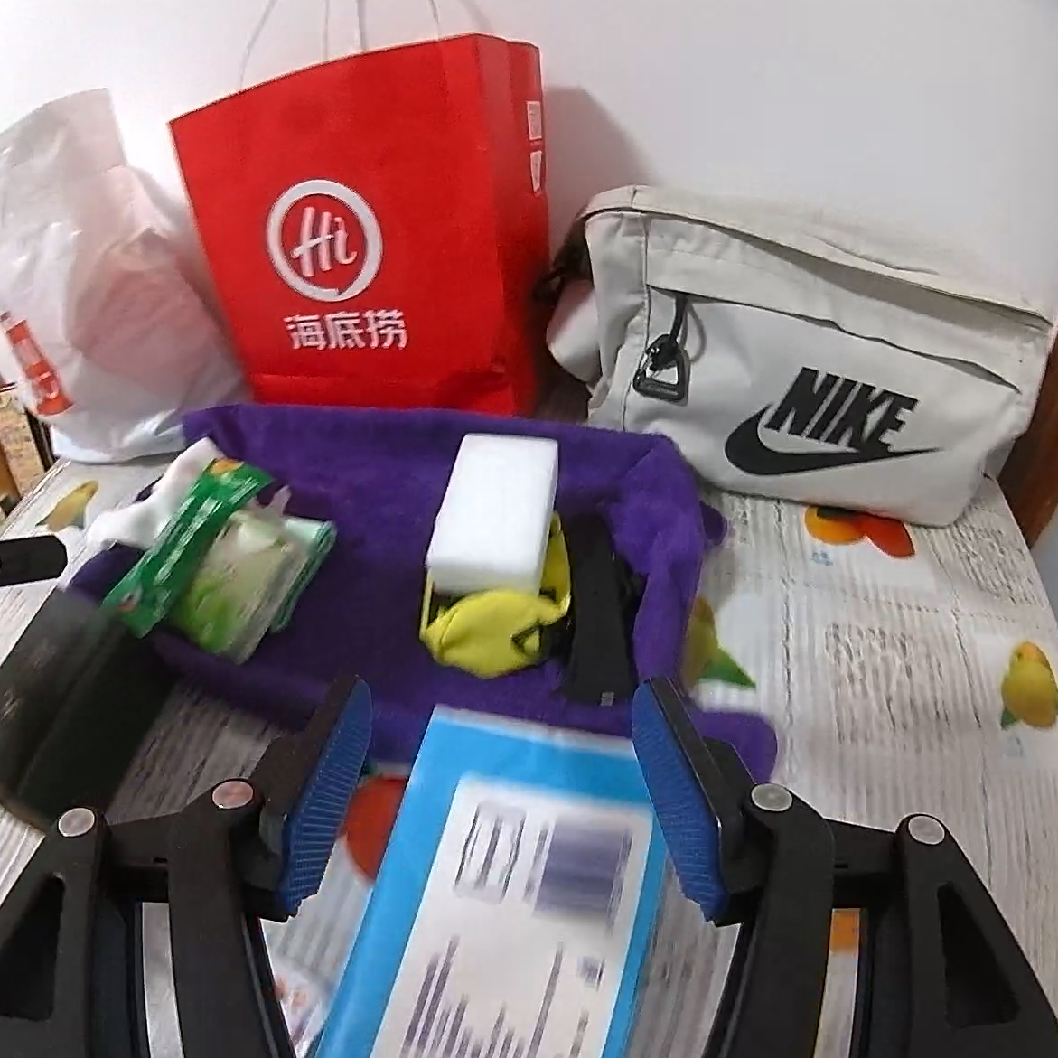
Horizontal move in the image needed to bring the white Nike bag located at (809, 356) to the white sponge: left.
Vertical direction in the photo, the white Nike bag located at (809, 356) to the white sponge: down.
